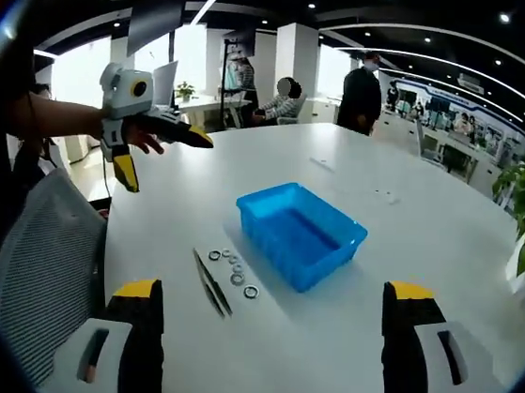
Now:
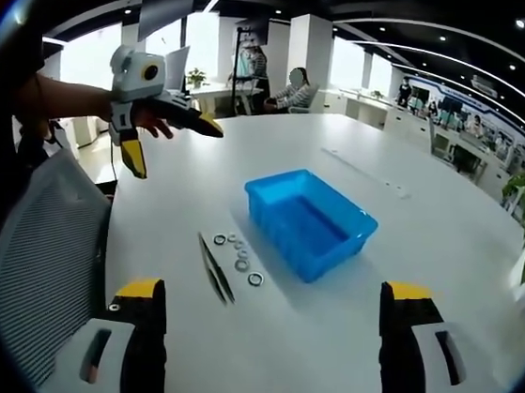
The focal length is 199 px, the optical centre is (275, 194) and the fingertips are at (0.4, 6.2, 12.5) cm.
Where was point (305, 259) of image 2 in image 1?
[298, 269]
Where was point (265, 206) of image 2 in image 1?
[257, 221]
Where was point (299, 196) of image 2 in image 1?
[290, 209]
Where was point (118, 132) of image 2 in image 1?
[110, 148]
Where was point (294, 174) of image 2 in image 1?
[284, 188]
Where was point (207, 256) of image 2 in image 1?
[203, 272]
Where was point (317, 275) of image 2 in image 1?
[310, 284]
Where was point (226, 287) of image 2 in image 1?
[223, 301]
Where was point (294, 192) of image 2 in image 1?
[285, 205]
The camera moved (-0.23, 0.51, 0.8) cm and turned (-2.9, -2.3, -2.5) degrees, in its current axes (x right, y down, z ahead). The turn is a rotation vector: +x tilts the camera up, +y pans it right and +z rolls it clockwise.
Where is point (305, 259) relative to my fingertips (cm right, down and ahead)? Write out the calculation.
In image 1: (298, 269)
Lens distortion: small
Corrected for the turn = (298, 269) rotated by (2.9, 2.3, 2.5) degrees = (303, 259)
Shift in x = 303 - 305 = -2 px, too small to triangulate
Estimated depth ≈ 19.9 cm
Right of the camera ≈ 3.2 cm
Down from the camera ≈ 6.8 cm
From the fingertips = (right, down, depth) - fingertips = (3.2, 6.8, 19.9) - (0.4, 6.2, 12.5) = (2.8, 0.6, 7.4) cm
Is that point where the fingertips would close? no
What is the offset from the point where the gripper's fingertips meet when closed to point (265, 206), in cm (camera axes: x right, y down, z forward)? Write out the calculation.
In image 1: (257, 221)
Lens distortion: small
Corrected for the turn = (257, 221) rotated by (2.9, 2.3, 2.5) degrees = (264, 210)
Shift in y = 210 - 206 = 4 px, too small to triangulate
Estimated depth ≈ 25.5 cm
Right of the camera = (x - centre x) * depth / focal length = (265 - 275) * 25.5 / 199 = -1.3 cm
Down from the camera = (y - centre y) * depth / focal length = (206 - 194) * 25.5 / 199 = 1.5 cm
From the fingertips = (right, down, depth) - fingertips = (-1.3, 1.5, 25.5) - (0.4, 6.2, 12.5) = (-1.7, -4.7, 13.0) cm
Is that point where the fingertips would close? no
